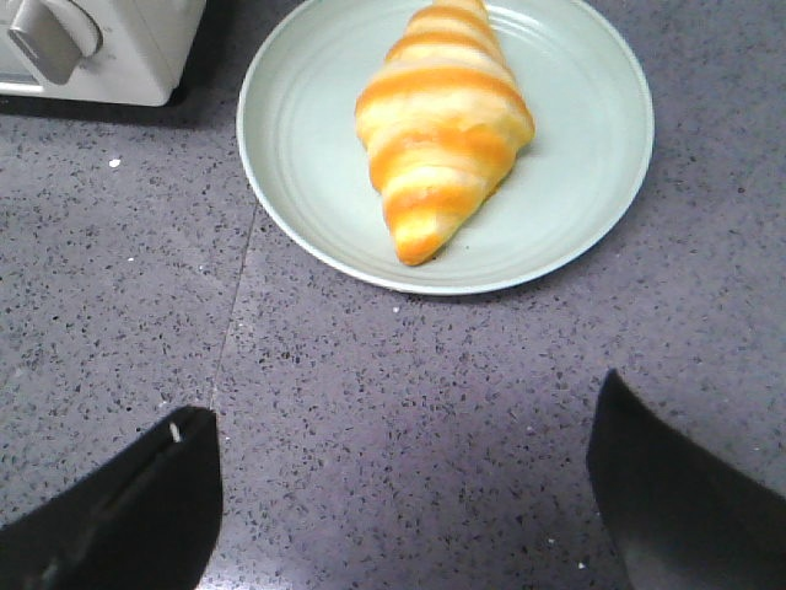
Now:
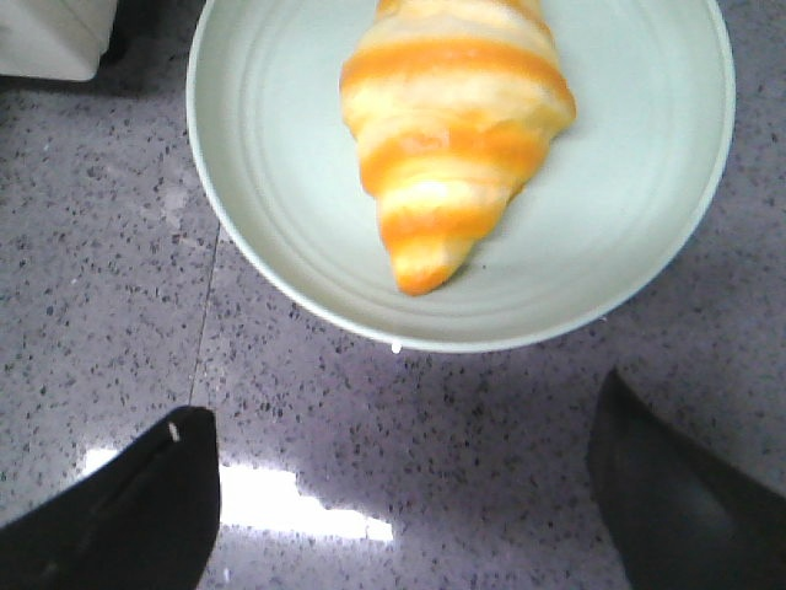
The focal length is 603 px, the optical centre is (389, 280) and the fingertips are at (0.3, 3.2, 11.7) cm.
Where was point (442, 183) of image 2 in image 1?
[433, 168]
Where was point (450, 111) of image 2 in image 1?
[438, 116]
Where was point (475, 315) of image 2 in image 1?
[460, 277]
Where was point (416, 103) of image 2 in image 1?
[413, 112]
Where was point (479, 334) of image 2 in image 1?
[463, 285]
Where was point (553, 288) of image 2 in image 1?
[523, 258]
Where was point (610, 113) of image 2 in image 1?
[563, 142]
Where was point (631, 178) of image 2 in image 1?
[581, 184]
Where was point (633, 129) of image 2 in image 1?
[580, 150]
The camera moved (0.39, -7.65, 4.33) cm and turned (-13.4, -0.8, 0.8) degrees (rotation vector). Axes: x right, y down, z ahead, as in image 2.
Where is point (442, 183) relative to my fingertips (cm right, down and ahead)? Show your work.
Same point in image 1: (433, 168)
Lens distortion: small
Corrected for the turn = (433, 168) rotated by (13.4, 0.8, -0.8) degrees = (442, 12)
Parallax in y = 12 - 183 = -171 px
Pixels from centre = 12 - 280 = -268 px
Depth = (focal length · move down - pixels from centre · move ahead) / parallax = (603 · (-7.65) - (-268) · 4.33) / (-171) = (-4612.95 - (-1160.44)) / (-171) = -3452.51 / (-171) = 20.2 cm
Right of the camera = (x - centre x) · depth / focal length = (442 - 389) · 20.2 / 603 = 1.8 cm
Down from the camera = (y - centre y) · depth / focal length = (183 - 280) · 20.2 / 603 = -3.2 cm
Offset = (right, down, depth) - fingertips = (1.8, -3.2, 20.2) - (0.3, 3.2, 11.7) = (1.5, -6.4, 8.5) cm
Would the fingertips close on that exact spot? no
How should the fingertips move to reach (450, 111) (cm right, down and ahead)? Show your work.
Same point in image 1: (438, 116)
Lens distortion: small
Corrected for the turn = (438, 116) rotated by (13.4, 0.8, -0.8) degrees = (448, -50)
Parallax in y = -50 - 111 = -161 px
Pixels from centre = -50 - 280 = -330 px
Depth = (focal length · move down - pixels from centre · move ahead) / parallax = (603 · (-7.65) - (-330) · 4.33) / (-161) = (-4612.95 - (-1428.9)) / (-161) = -3184.05 / (-161) = 19.8 cm
Right of the camera = (x - centre x) · depth / focal length = (450 - 389) · 19.8 / 603 = 2.0 cm
Down from the camera = (y - centre y) · depth / focal length = (111 - 280) · 19.8 / 603 = -5.5 cm
Offset = (right, down, depth) - fingertips = (2.0, -5.5, 19.8) - (0.3, 3.2, 11.7) = (1.7, -8.7, 8.1) cm
Would the fingertips close on that exact spot? no
